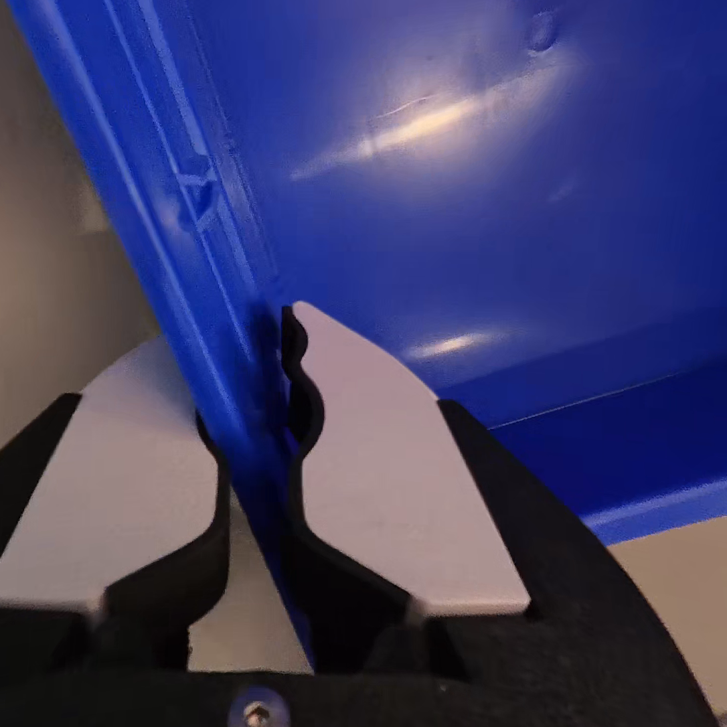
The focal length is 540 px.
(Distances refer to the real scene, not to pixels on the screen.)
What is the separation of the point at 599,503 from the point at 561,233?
0.088m

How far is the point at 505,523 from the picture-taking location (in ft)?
0.260

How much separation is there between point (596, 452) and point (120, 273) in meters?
0.173

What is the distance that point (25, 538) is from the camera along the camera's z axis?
0.064 m

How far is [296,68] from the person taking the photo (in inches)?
5.83

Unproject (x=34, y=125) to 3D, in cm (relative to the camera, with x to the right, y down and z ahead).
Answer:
(-9.6, -7.0, 13.9)

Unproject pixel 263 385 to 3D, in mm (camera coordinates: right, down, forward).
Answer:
(-22, 5, 113)

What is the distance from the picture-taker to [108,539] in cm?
6.6

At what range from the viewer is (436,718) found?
5.3 centimetres

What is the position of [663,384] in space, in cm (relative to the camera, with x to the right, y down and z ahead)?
(10.6, 0.7, 22.3)

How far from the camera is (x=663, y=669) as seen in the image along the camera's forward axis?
6.6cm

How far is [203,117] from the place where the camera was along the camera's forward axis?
0.126 meters

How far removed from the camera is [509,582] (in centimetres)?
7.2

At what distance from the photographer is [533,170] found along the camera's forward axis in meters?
0.178
